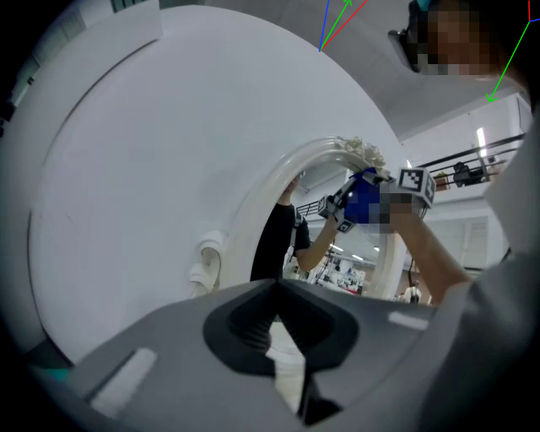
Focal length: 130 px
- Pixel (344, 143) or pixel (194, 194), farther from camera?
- Pixel (344, 143).
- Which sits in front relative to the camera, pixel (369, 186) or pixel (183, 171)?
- Pixel (183, 171).
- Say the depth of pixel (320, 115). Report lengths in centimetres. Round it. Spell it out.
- Twenty-nine centimetres.
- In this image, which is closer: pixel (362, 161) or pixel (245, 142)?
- Pixel (245, 142).
